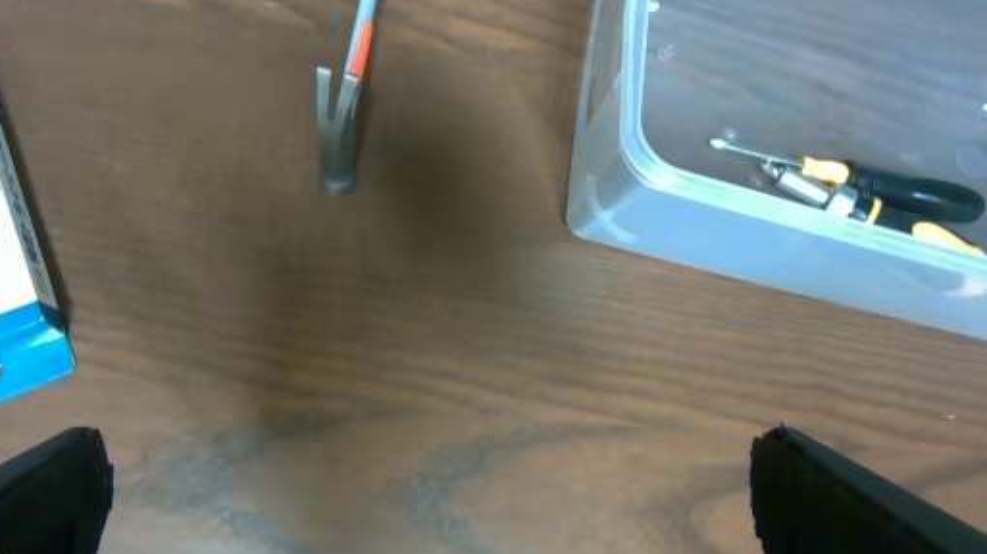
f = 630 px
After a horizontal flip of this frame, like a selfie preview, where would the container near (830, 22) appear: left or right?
left
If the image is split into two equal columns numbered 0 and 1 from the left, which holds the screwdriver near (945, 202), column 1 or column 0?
column 1
